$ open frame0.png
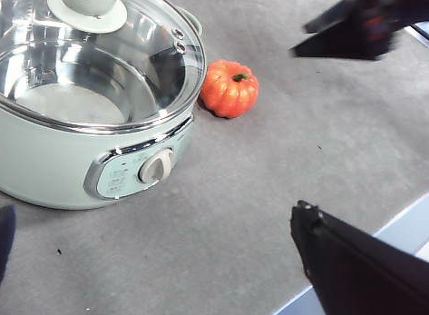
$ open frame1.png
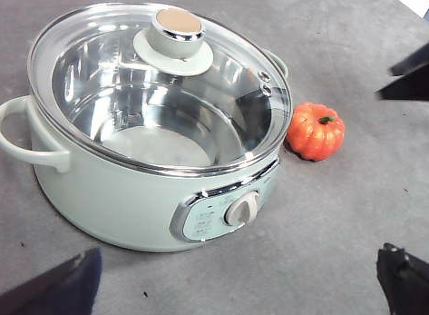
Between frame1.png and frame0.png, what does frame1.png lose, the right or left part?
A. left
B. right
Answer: B
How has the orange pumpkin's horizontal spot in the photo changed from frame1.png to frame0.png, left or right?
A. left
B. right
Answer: A
